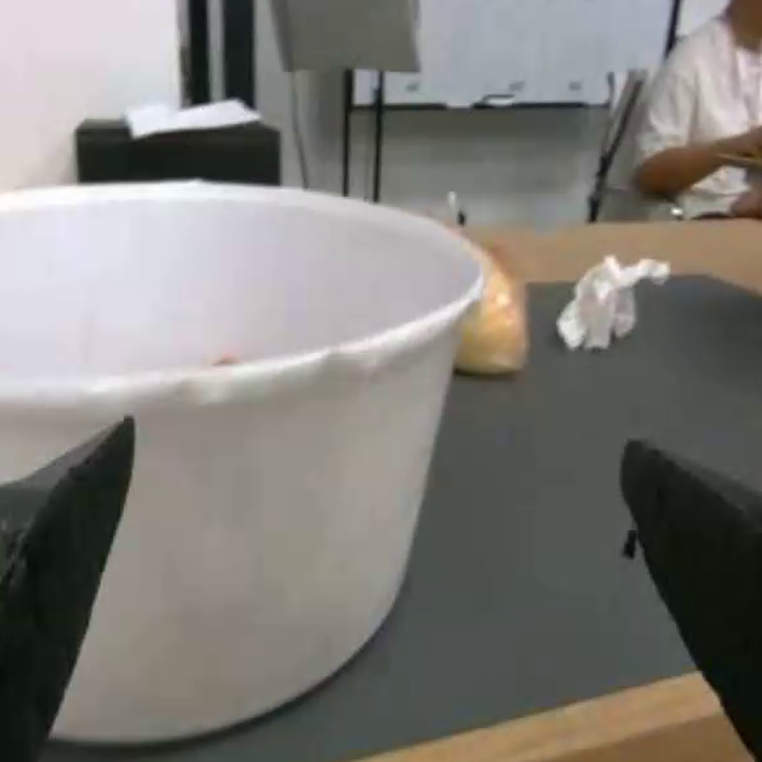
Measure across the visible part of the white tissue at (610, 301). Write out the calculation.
True size ≈ 5.0 cm
Edge pixels: (579, 280), (634, 317)
Size in pixels = √((634 − 579)² + (317 − 280)²) = 66 px
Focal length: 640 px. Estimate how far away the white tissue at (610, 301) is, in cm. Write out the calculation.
Distance from the camera = focal length × true size ÷ size in pixels = 640 × 5.0 ÷ 66 = 48.5 cm
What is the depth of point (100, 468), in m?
0.11
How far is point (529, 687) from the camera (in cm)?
21.8
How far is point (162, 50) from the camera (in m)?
0.72
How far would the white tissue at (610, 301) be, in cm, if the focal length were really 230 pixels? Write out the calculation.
Distance from the camera = focal length × true size ÷ size in pixels = 230 × 5.0 ÷ 66 = 17.4 cm
